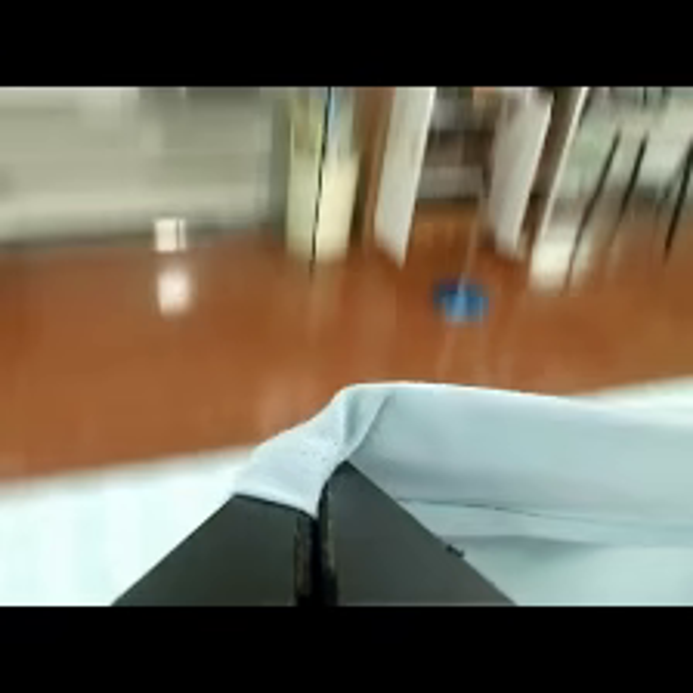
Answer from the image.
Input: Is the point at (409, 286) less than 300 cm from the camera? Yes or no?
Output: yes
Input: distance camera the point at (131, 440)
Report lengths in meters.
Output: About 0.981 m.
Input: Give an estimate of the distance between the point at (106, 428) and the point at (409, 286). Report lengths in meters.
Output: approx 0.621 m
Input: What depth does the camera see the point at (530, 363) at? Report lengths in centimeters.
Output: Somewhere near 120.8 cm.
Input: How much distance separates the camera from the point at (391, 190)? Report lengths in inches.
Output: About 55.7 in from the camera.
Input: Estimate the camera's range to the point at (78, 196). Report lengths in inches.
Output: Depth: 53.1 in.
